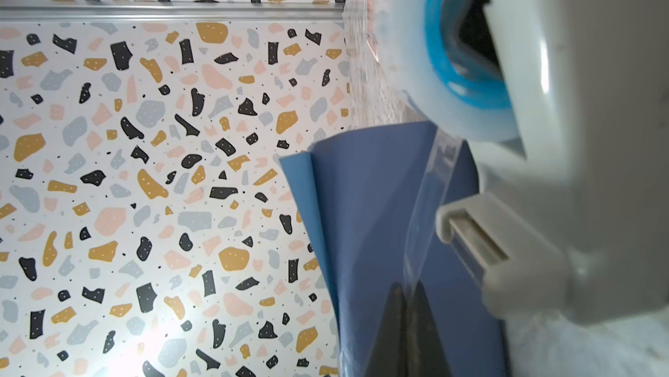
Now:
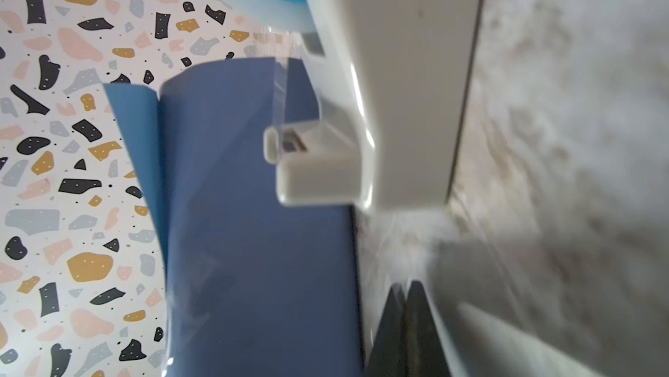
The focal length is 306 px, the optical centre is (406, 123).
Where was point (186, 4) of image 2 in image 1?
[290, 31]
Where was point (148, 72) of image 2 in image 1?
[265, 94]
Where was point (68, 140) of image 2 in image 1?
[213, 156]
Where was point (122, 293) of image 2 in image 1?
[257, 281]
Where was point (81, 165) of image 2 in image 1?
[223, 175]
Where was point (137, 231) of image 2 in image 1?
[264, 230]
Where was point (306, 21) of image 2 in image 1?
[507, 127]
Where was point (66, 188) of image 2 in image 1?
[214, 194]
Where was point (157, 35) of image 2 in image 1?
[270, 61]
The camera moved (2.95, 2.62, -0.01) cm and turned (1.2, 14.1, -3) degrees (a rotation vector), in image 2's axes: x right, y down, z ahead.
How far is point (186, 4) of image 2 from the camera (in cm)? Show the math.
Same point in image 1: (290, 31)
Lens distortion: small, but non-square pixels can throw off triangulation
Depth by eye: about 67.4 cm
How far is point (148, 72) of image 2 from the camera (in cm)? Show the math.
Same point in image 1: (265, 94)
Lens distortion: small
Corrected for the turn = (265, 94) rotated by (-1.2, -14.1, 3) degrees = (162, 86)
Shift in x = 162 - 148 = 14 px
Pixels from centre = 162 - 406 = -244 px
Depth = (focal length * move right - pixels from centre * move ahead) / shift = (306 * 2.95 - (-244) * (-0.01)) / 14 = (902.7 - 2.44) / 14 = 900.26 / 14 = 64.3 cm
